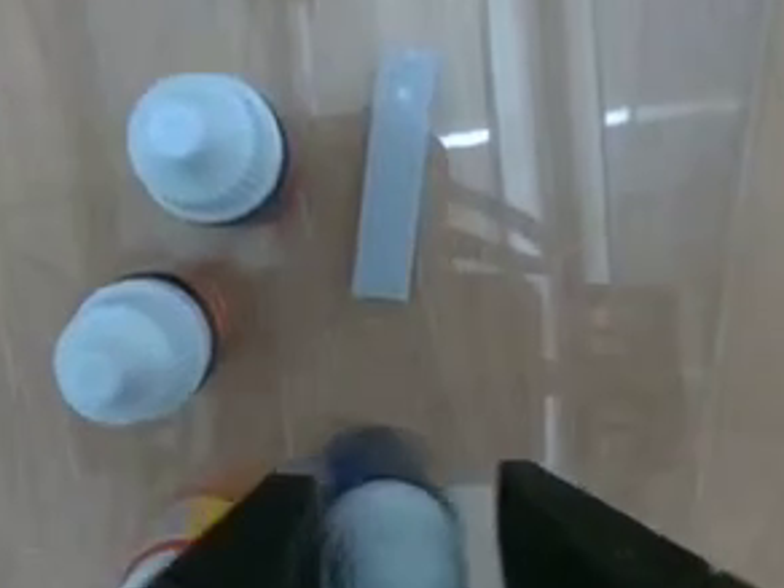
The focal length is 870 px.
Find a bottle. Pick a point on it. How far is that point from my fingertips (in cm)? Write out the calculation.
Where the fingertips would meet: pixel (407, 492), depth: about 10.9 cm
Bottle: pixel (208, 154), depth: about 10.2 cm
Forward = object depth - fingertip depth = 10.2 - 10.9 = -0.7 cm
Right of the fingertips: about -2.4 cm
Down from the fingertips: about -4.1 cm
Total distance = sqrt(forward^2 + right^2 + down^2) = sqrt((-0.7)^2 + (-2.4)^2 + (-4.1)^2) = 4.8 cm
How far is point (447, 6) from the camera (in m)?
0.130
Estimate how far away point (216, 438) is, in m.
0.142
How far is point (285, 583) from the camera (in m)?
0.074
